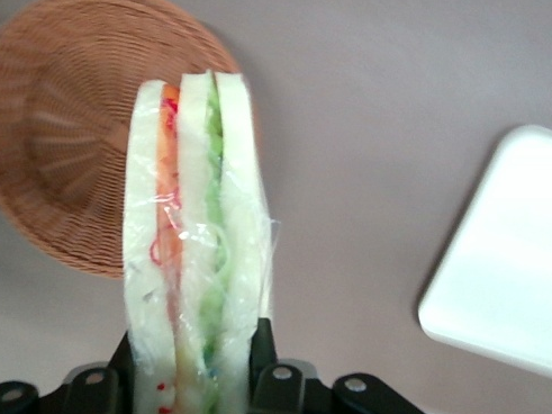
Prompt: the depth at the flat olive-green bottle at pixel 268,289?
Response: There isn't a flat olive-green bottle in this view.

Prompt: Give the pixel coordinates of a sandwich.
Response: 192,266

